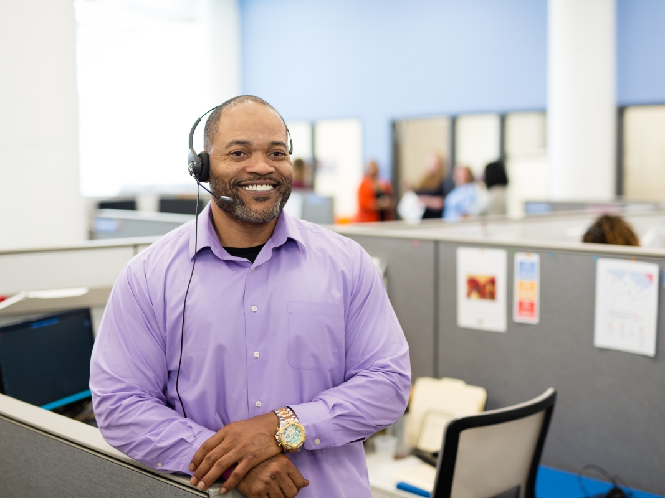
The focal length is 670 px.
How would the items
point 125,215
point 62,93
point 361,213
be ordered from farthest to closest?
point 361,213 → point 125,215 → point 62,93

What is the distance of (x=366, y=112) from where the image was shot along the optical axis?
866 centimetres

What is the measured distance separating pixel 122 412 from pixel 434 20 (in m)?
7.59

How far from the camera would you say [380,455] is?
1927 millimetres

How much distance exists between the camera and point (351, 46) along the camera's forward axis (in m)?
8.76

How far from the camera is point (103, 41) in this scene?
928cm

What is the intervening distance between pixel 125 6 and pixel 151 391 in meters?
9.26

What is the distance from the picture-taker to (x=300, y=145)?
9.49 m

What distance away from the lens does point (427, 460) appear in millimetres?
1879

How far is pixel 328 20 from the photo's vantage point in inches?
355

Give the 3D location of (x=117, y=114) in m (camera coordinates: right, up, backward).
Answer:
(-3.04, 1.90, -9.51)

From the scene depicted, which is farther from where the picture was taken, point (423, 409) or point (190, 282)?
point (423, 409)

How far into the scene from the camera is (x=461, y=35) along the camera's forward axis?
7.67 meters

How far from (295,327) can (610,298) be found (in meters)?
0.98

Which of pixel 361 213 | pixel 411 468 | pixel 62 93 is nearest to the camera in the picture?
pixel 411 468

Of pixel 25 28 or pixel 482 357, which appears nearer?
pixel 482 357

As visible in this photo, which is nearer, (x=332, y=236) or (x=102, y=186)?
(x=332, y=236)

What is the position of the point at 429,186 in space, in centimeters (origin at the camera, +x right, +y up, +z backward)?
(108, 69, -734)

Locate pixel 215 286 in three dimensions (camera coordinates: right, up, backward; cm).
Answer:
(-21, -7, -123)

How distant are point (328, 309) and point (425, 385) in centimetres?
91

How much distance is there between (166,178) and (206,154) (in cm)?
904

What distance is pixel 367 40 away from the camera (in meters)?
8.60

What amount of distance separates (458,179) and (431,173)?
0.52 metres
